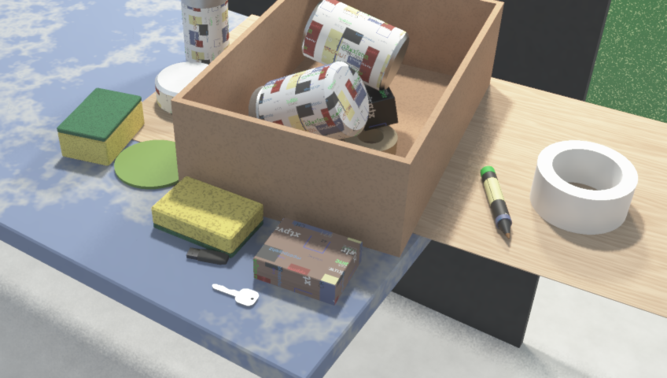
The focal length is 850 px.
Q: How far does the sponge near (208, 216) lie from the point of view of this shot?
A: 873 mm
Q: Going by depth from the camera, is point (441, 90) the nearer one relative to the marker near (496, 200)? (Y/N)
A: N
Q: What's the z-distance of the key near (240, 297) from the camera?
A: 818 mm
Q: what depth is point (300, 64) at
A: 1168 mm
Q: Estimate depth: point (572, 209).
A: 898 mm
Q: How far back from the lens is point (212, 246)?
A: 870 mm
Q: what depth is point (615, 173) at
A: 942 mm
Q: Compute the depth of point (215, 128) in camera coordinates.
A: 871 mm
